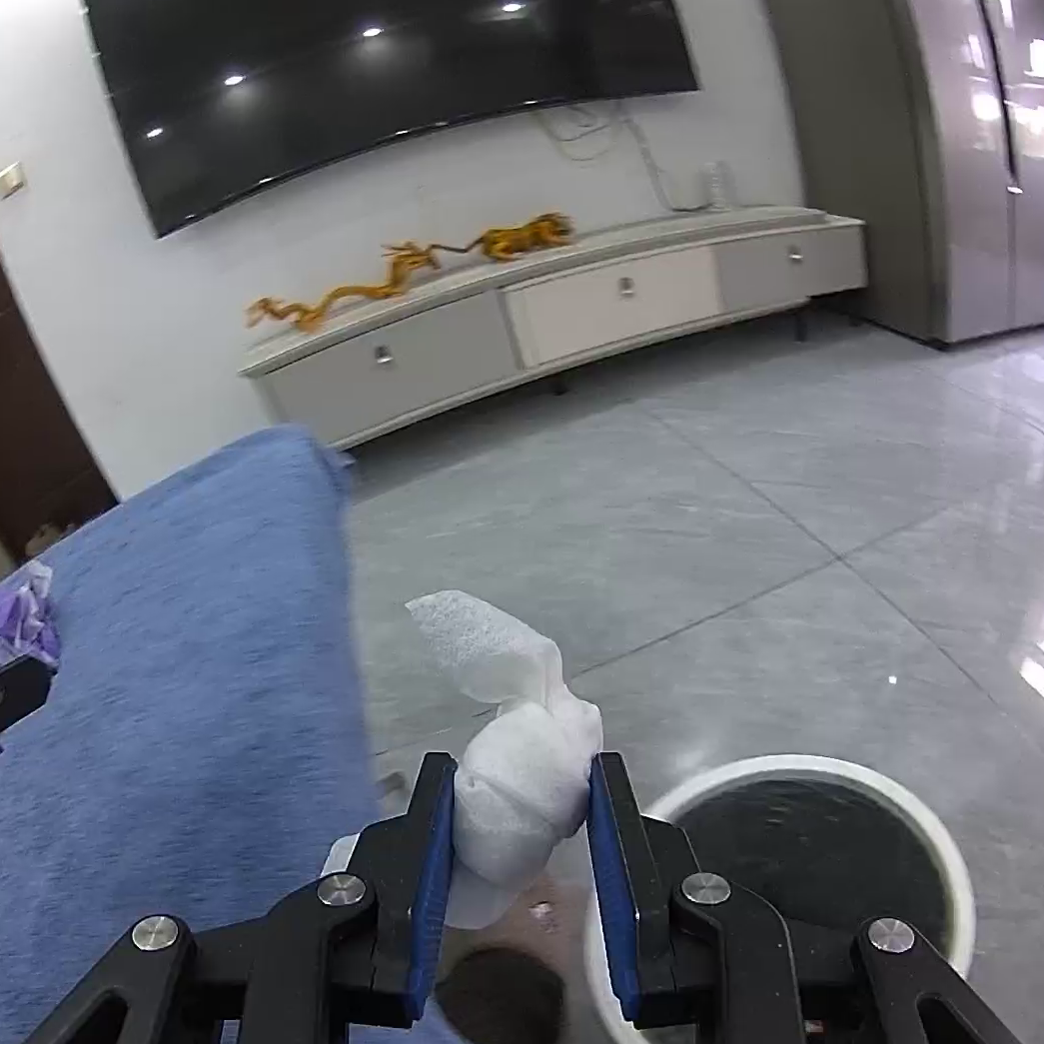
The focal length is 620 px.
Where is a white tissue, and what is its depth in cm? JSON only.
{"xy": [521, 782], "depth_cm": 11.5}
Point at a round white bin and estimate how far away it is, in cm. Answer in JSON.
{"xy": [732, 778], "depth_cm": 39.7}
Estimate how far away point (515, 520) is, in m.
1.21
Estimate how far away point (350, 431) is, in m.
1.42
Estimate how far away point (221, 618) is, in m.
0.32
